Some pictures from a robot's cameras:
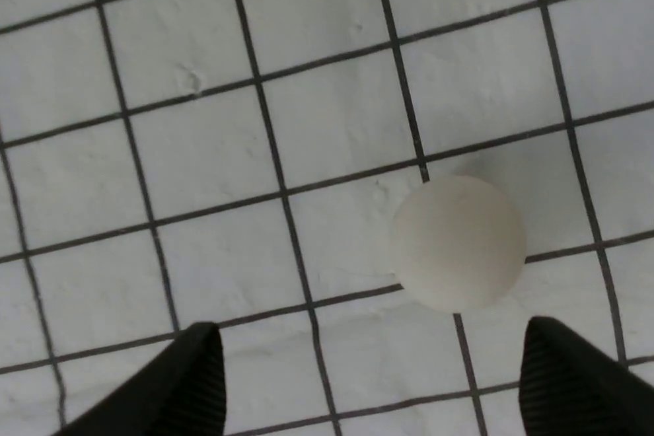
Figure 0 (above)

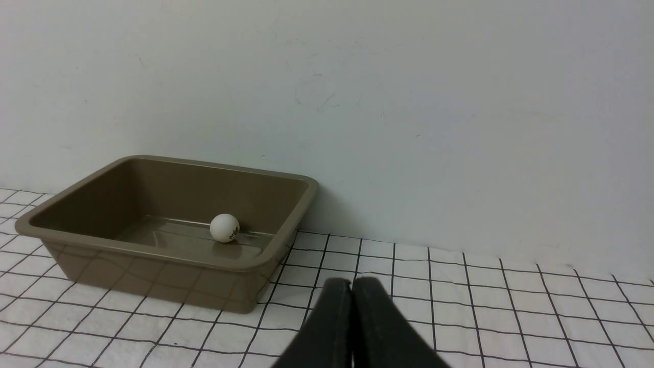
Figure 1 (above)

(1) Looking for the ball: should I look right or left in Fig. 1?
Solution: Left.
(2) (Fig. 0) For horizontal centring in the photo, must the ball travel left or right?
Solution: Left.
